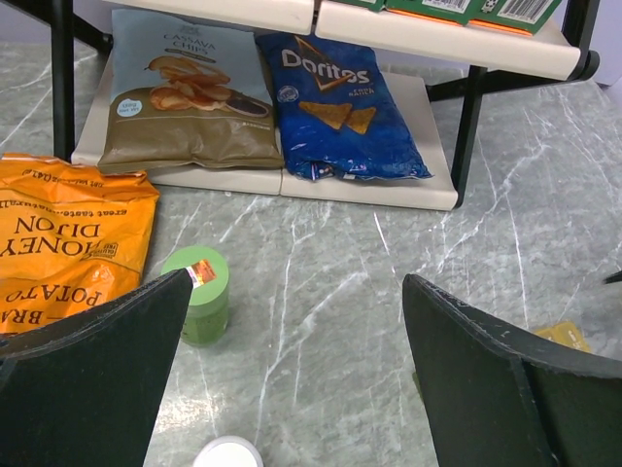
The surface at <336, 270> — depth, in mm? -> 430
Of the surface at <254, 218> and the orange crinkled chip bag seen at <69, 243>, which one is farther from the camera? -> surface at <254, 218>
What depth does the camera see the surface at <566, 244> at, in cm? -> 52.3
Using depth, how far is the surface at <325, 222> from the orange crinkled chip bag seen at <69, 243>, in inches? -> 10.6
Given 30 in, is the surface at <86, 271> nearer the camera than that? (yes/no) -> Yes
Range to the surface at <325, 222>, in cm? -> 46.2
